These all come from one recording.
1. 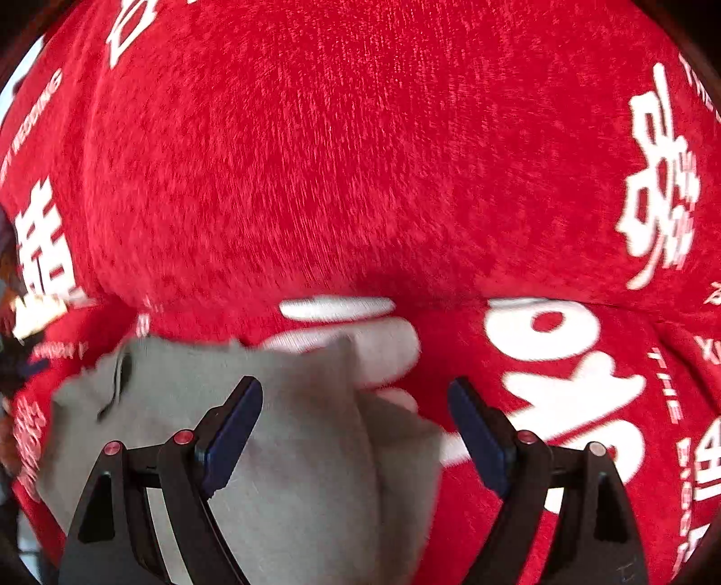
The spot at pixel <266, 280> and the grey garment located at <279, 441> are 5.4 in apart.
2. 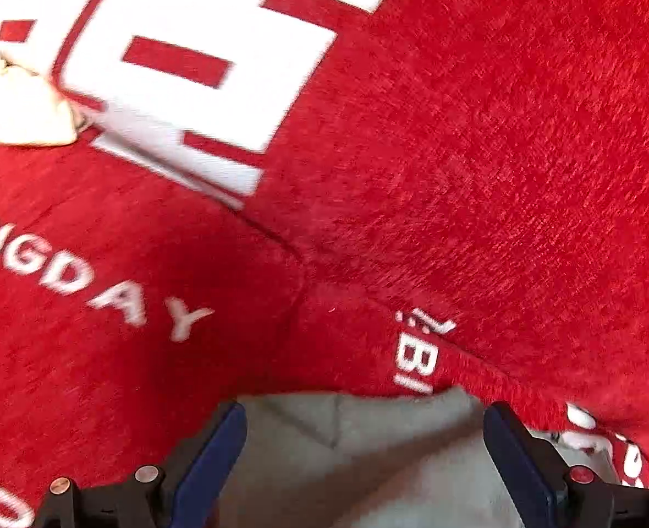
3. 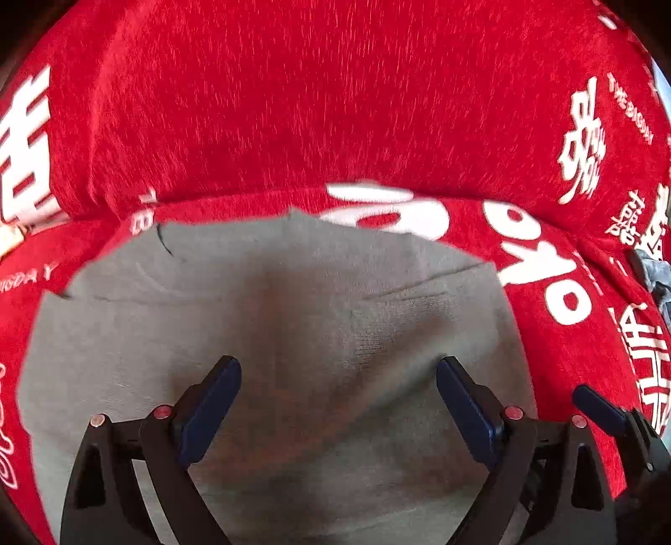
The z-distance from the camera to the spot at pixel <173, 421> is 2.6 in.
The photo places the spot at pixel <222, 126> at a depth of 7.0 in.
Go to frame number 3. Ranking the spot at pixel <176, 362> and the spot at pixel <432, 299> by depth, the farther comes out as the spot at pixel <432, 299>.
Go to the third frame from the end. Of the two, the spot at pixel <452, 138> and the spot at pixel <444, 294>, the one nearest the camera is the spot at pixel <452, 138>.
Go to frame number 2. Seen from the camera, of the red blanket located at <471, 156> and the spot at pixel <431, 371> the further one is the spot at pixel <431, 371>.
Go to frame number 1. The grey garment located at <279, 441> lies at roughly 7.1 in from the camera.
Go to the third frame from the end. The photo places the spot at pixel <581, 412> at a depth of 6.3 in.
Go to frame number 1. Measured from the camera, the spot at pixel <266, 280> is 9.5 in away.
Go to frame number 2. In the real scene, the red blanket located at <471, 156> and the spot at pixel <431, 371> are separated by 6.3 in, point to point.
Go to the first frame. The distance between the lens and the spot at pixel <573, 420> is 6.2 in.
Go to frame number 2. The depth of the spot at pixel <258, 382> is 7.6 in.
